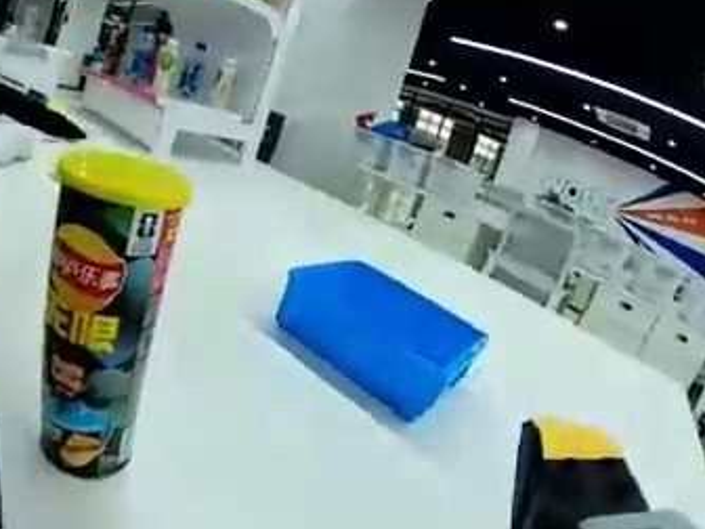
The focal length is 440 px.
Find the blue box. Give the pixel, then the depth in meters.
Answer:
(380,336), 0.486 meters

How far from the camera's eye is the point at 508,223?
8.043ft

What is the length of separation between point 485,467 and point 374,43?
11.035 feet

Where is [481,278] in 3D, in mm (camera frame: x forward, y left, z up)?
(1157, -348, -42)

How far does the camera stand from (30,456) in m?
0.22

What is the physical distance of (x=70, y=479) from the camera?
0.750 ft

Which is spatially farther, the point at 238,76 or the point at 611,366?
the point at 238,76

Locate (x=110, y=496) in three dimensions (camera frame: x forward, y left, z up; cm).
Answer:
(23.5, 15.0, -16.3)

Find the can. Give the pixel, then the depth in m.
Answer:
(103, 315), 0.195 m

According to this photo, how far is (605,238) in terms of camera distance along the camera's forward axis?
2.13 m

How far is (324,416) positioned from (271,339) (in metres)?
0.14

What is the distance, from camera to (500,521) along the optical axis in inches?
13.80

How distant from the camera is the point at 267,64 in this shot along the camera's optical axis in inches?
51.50

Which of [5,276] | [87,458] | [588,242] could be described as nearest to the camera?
[87,458]

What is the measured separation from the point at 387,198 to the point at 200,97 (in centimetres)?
179.0

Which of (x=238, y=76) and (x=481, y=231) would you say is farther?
(x=481, y=231)

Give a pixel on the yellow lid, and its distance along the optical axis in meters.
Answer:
(122, 179), 0.184 meters

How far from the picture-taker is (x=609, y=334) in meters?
2.12

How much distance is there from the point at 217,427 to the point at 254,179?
1042 millimetres

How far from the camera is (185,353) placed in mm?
419
